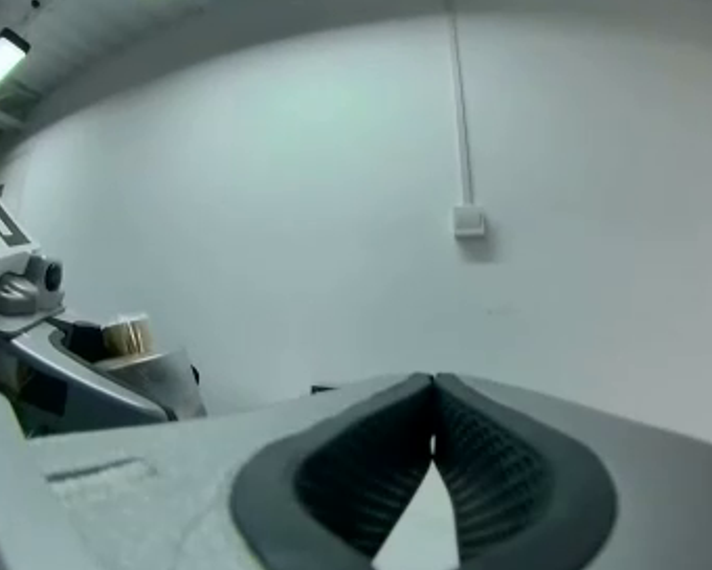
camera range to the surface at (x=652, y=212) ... 69 centimeters
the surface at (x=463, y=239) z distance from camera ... 87 centimeters
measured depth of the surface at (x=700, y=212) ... 62 centimeters
